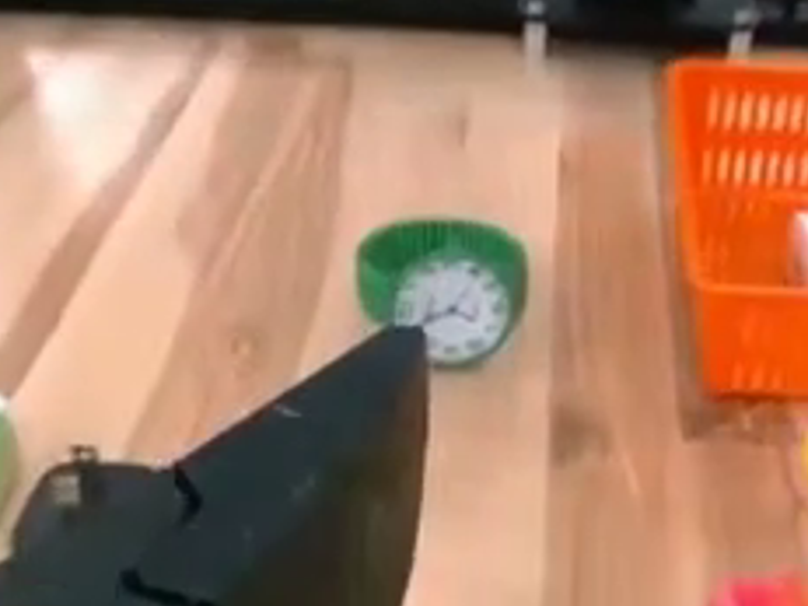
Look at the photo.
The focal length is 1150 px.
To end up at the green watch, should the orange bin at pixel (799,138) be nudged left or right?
left
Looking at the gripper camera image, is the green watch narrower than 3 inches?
yes
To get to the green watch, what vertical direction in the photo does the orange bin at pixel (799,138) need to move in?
down
